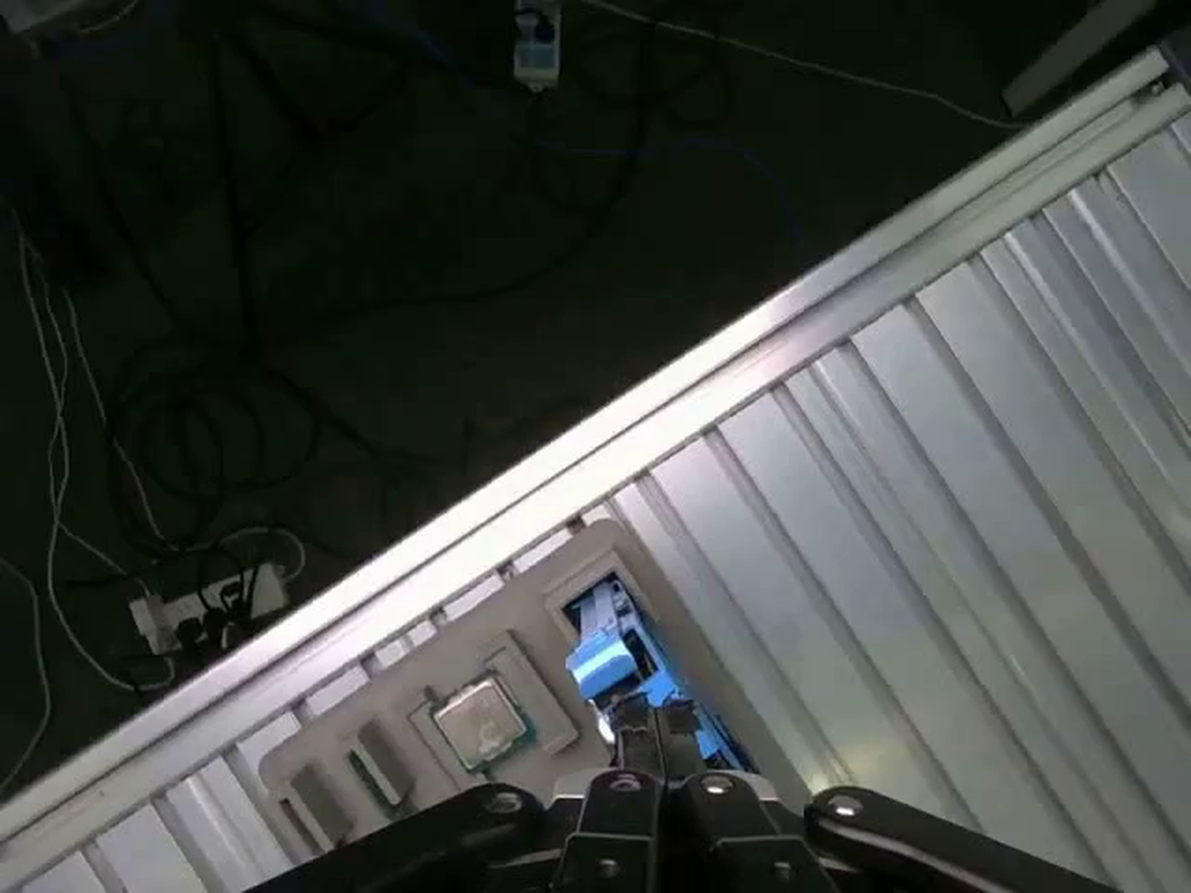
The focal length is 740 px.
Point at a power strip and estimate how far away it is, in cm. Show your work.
Location: (159, 618)
Endpoints: (138, 630), (283, 590)
Span in pixels = sqrt((283 - 138)^2 + (630 - 590)^2) = 150 px
True span: about 23.5 cm
Depth = focal length * true span / span in pixels = 740 * 23.5 / 150 = 115.9 cm
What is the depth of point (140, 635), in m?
1.14
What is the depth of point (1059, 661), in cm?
35.7
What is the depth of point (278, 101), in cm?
114.9
